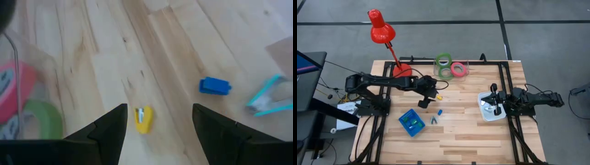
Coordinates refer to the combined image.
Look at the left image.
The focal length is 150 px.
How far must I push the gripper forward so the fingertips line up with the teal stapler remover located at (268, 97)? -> About 2.7 inches along the axis.
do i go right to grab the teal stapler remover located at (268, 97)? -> yes
